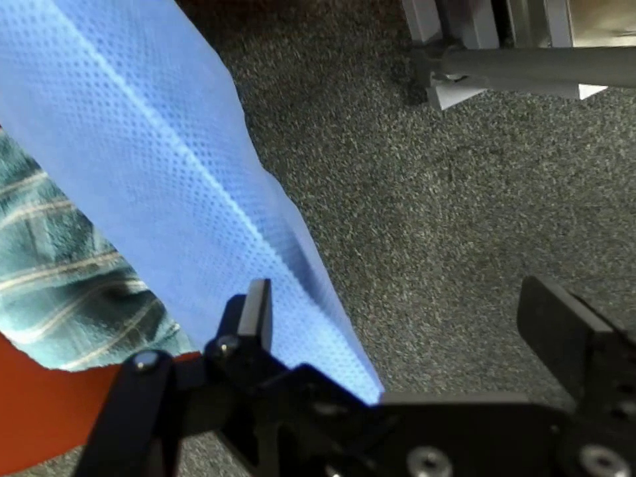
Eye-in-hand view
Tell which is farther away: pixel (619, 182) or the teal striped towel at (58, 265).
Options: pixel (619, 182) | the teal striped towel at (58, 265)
pixel (619, 182)
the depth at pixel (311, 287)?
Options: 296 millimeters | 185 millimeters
185 millimeters
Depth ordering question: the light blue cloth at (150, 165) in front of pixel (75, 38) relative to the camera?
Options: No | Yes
No
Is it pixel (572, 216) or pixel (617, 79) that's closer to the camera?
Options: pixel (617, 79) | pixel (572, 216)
pixel (617, 79)
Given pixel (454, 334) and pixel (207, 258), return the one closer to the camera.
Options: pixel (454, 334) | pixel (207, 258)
pixel (207, 258)
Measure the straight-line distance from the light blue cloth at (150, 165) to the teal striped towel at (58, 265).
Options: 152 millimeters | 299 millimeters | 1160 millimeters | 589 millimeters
299 millimeters
